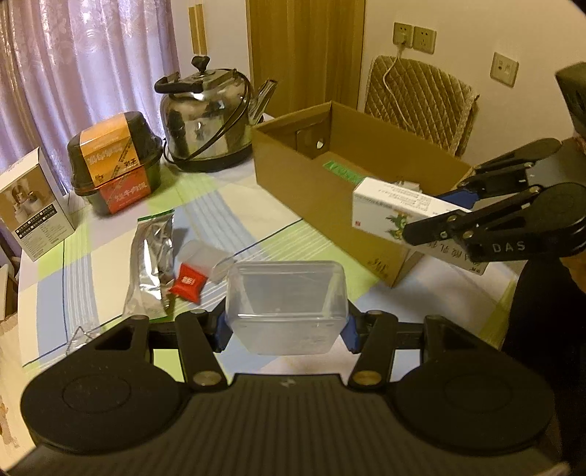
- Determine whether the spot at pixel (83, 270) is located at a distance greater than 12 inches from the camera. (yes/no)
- Yes
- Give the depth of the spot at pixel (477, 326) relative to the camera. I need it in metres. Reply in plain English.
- Looking through the camera, the spot at pixel (477, 326) is about 0.315 metres away.
